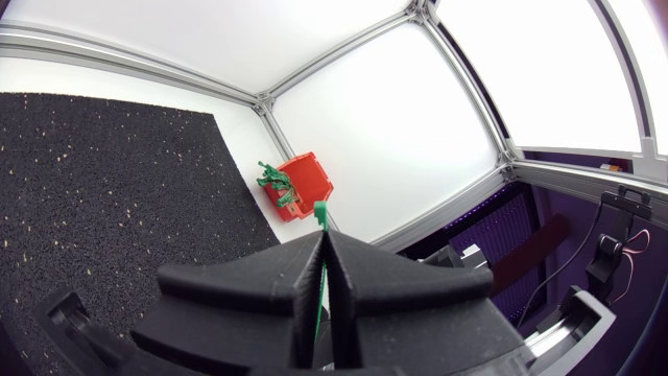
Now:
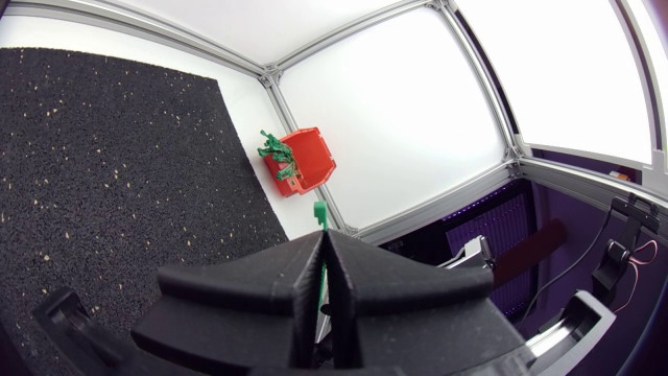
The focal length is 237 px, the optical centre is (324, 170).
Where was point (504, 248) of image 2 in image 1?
[509, 248]
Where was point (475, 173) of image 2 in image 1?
[470, 182]
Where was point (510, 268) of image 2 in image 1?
[517, 268]
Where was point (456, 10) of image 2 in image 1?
[439, 23]
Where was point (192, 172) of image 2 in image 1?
[198, 207]
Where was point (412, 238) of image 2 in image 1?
[416, 249]
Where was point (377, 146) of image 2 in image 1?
[371, 165]
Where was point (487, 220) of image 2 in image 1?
[490, 224]
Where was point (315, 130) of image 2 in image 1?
[311, 154]
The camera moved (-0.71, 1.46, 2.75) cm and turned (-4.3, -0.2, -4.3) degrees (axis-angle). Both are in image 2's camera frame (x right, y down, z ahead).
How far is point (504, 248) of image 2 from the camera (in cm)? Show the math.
In image 1: (509, 248)
Lens distortion: too large to triangulate
Depth by eye: about 225.9 cm
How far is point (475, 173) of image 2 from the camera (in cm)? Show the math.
In image 1: (470, 182)
Lens distortion: too large to triangulate
Depth by eye: about 76.8 cm
